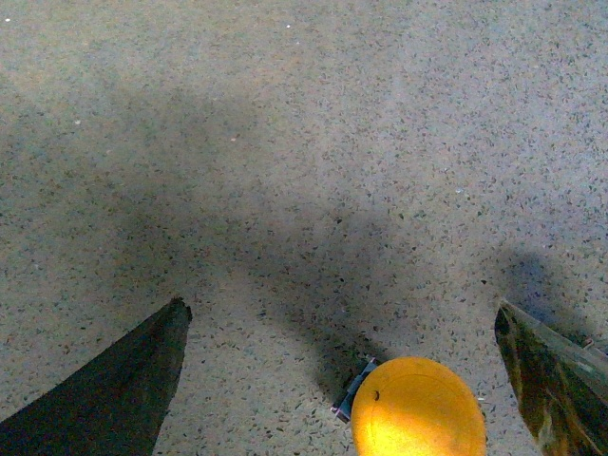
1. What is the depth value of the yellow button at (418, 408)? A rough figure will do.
About 11 cm from the camera.
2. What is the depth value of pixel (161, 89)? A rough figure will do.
About 27 cm from the camera.
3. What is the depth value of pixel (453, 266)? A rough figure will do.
About 21 cm from the camera.
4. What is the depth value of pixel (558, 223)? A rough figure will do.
About 22 cm from the camera.
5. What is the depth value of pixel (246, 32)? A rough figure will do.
About 29 cm from the camera.
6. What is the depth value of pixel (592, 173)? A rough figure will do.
About 23 cm from the camera.
